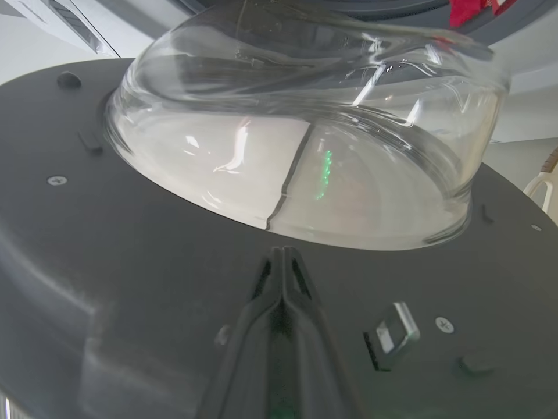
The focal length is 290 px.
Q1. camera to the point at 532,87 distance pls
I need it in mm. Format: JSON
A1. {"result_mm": 324}

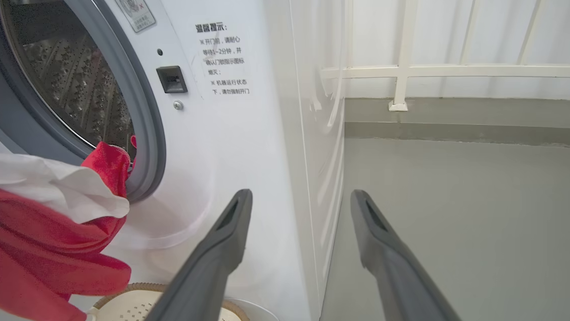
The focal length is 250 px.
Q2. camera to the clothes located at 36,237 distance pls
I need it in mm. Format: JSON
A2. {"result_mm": 213}

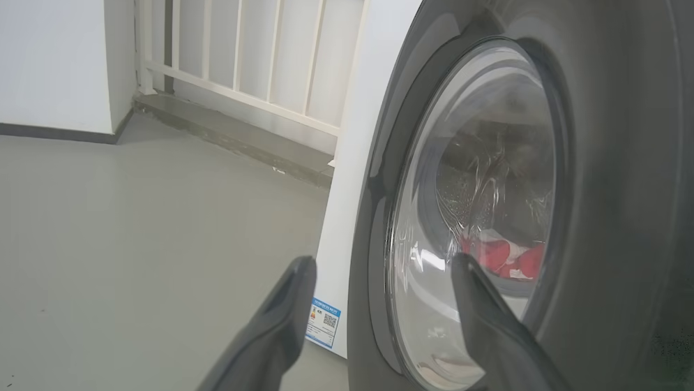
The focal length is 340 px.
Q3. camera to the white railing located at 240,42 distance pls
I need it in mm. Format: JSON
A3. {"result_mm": 1715}

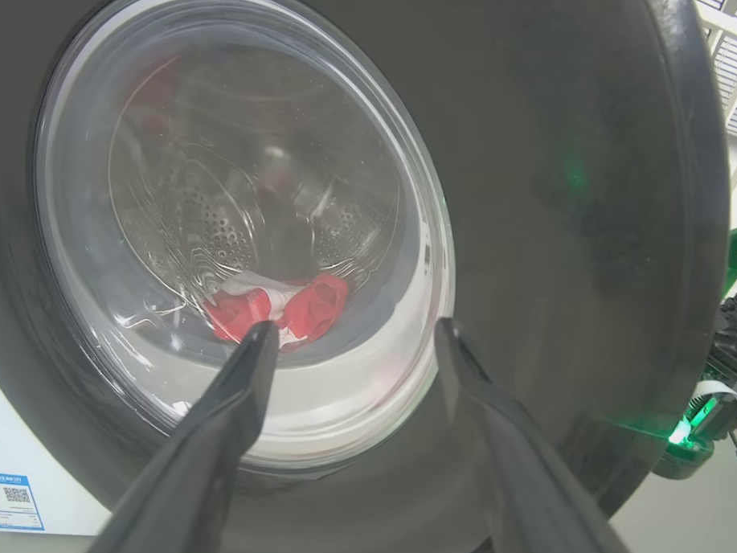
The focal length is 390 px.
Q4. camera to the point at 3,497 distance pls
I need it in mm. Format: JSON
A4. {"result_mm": 421}

